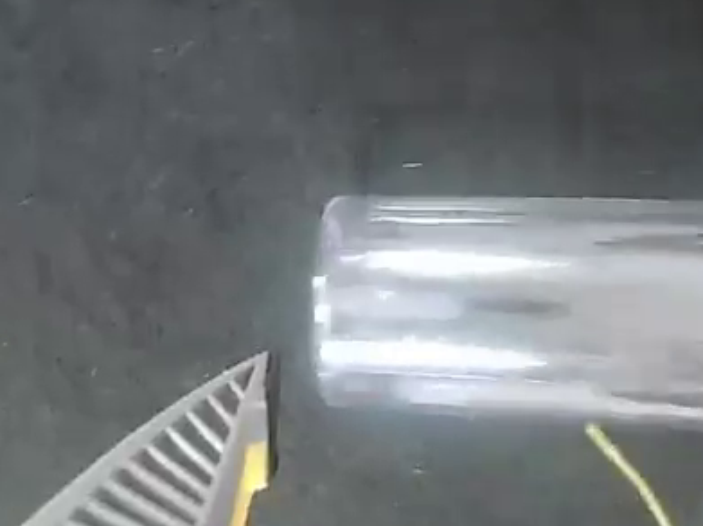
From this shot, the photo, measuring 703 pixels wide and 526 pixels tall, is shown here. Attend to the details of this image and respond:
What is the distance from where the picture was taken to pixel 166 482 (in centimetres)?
10.2

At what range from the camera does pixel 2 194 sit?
0.693ft

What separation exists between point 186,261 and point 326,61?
0.062m

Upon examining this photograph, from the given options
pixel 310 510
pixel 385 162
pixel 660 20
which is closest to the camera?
pixel 660 20

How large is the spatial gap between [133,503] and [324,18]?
110mm

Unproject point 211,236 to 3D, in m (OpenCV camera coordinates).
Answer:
(-0.034, -0.007, 0.198)

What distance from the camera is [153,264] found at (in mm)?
206

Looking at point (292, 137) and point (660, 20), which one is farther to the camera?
point (292, 137)

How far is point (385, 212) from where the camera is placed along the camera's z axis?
18.0 cm

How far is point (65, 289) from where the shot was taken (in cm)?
21.7

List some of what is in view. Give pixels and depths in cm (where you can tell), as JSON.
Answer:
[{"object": "clear bottle", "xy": [579, 313]}, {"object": "black table", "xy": [22, 61], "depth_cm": 19.5}]

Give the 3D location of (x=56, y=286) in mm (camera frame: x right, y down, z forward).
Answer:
(-78, 6, 218)

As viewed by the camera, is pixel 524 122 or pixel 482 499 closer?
pixel 524 122

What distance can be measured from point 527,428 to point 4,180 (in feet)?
0.473

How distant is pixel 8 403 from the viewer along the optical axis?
238 mm

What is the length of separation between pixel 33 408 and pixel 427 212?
134 millimetres

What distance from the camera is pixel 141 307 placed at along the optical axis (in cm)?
21.2

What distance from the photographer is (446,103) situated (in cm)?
17.0
